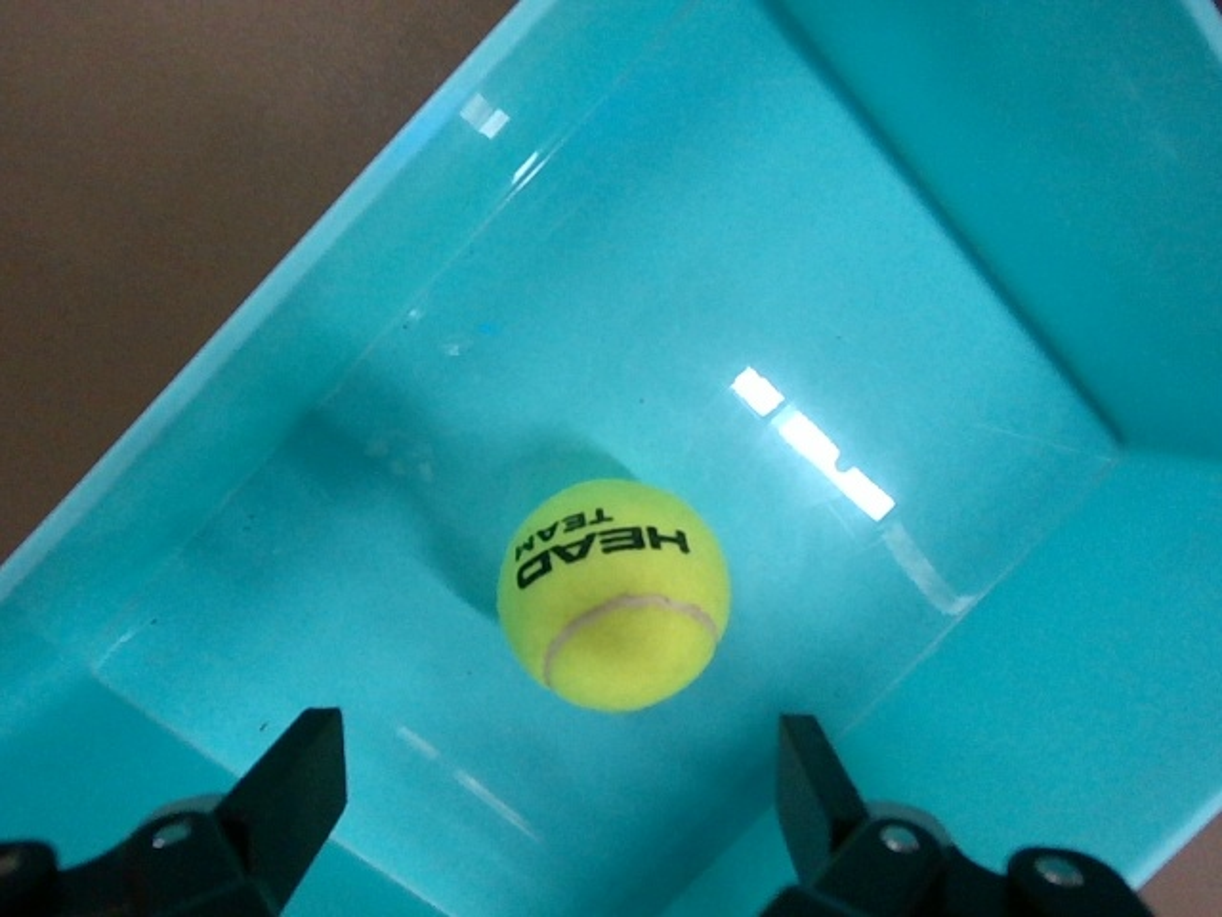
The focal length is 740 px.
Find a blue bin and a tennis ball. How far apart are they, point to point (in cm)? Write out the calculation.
Blue bin: at (846, 272), depth ≈ 24.3 cm
Tennis ball: at (613, 591), depth ≈ 18.0 cm
Offset in the image plane ≈ 12.1 cm
Depth offset = 24.3 − 18.0 = 6.3 cm
Distance = √(offset in the image plane² + depth offset²) = √(12.1² + 6.3²) = 13.6 cm
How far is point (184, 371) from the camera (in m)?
0.126
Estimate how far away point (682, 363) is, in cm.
24.0
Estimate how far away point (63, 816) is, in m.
0.192
